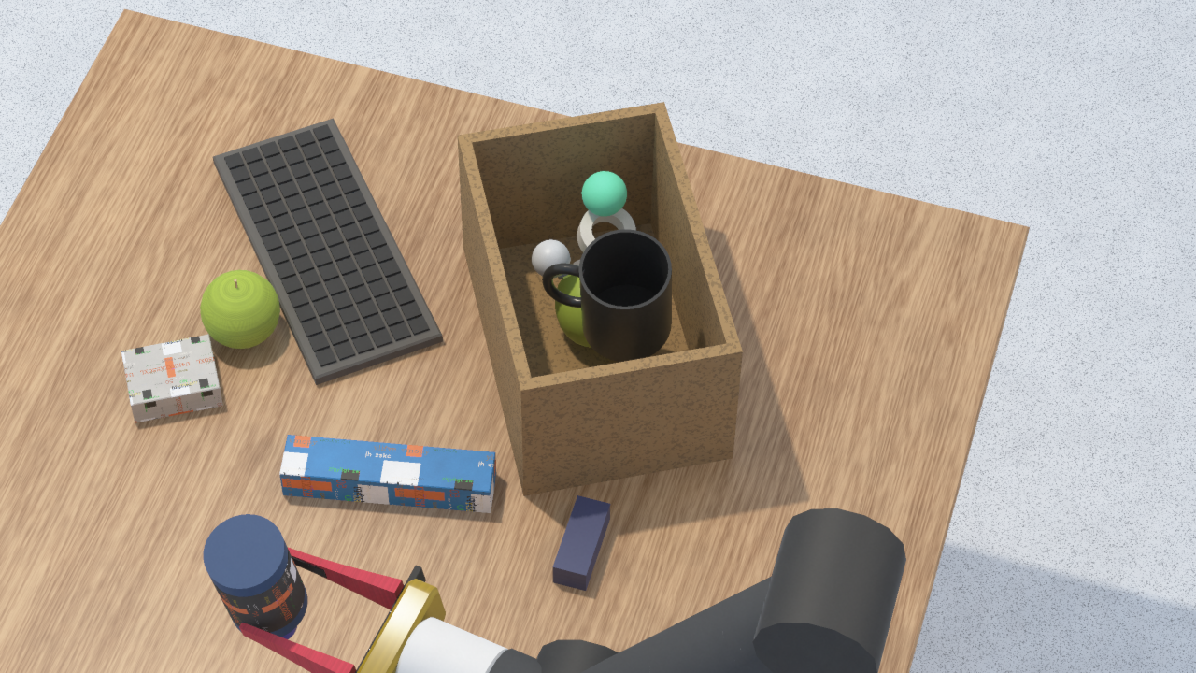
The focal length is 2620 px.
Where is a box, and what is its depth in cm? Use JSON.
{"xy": [172, 378], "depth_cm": 246.2}
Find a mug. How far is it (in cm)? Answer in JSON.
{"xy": [620, 293], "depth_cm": 245.7}
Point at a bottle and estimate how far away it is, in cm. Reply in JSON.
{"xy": [256, 575], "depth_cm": 200.9}
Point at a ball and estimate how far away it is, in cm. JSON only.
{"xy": [549, 255], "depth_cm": 244.5}
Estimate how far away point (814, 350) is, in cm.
252.5
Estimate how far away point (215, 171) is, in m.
2.65
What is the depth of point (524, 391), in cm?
228.9
